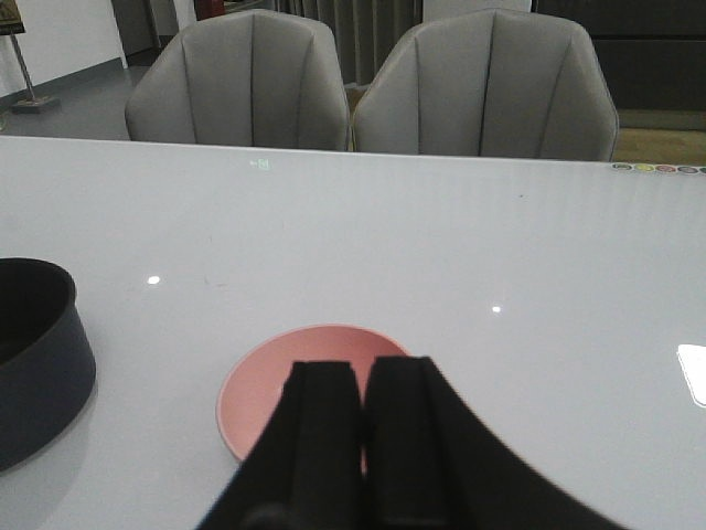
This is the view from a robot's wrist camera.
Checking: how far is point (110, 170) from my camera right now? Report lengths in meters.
0.867
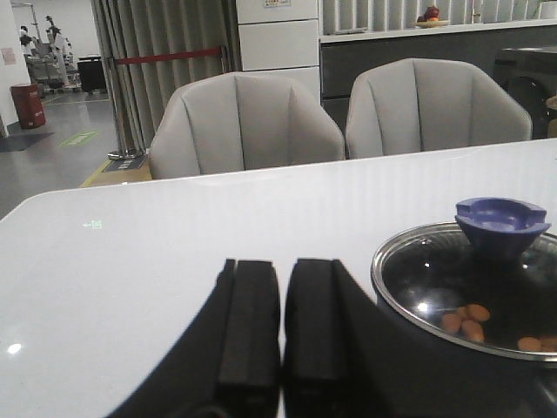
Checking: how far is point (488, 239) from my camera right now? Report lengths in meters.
0.290
